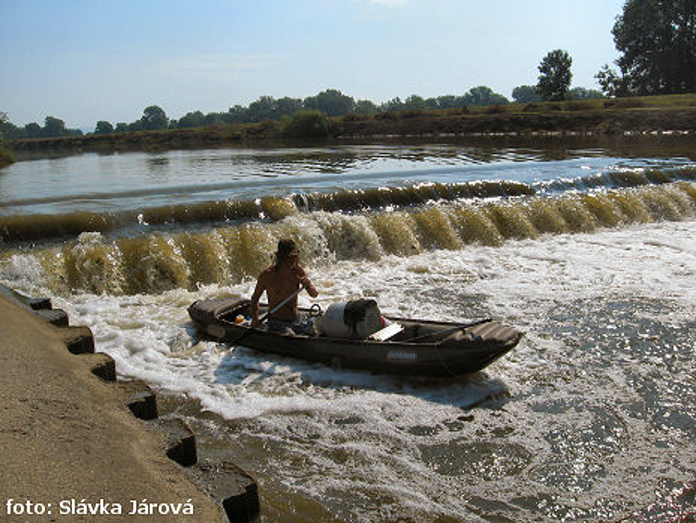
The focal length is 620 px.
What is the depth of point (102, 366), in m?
6.117
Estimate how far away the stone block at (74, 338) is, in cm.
682.0
